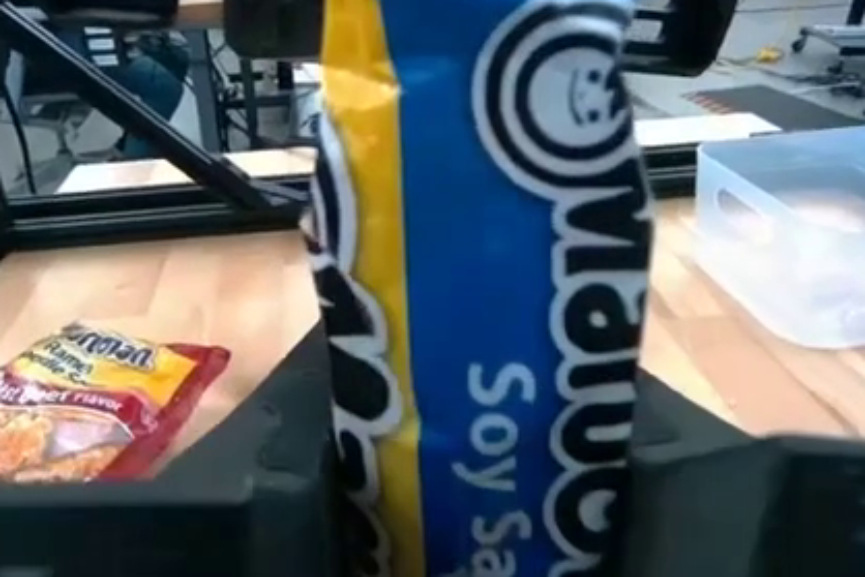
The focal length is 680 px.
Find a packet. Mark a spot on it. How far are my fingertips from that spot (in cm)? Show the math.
Where the fingertips would meet: pixel (417, 345), depth ≈ 10.9 cm
Packet: pixel (483, 199), depth ≈ 6.0 cm
Ahead = object depth - fingertip depth = 6.0 - 10.9 = -4.9 cm
Right of the fingertips ≈ 0.1 cm
Down from the fingertips ≈ -2.1 cm
Straight-line distance = sqrt(ahead^2 + right^2 + down^2) = sqrt((-4.9)^2 + 0.1^2 + (-2.1)^2) = 5.3 cm
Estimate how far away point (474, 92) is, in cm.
5.8
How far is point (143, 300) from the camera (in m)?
0.474
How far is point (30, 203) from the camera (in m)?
0.567
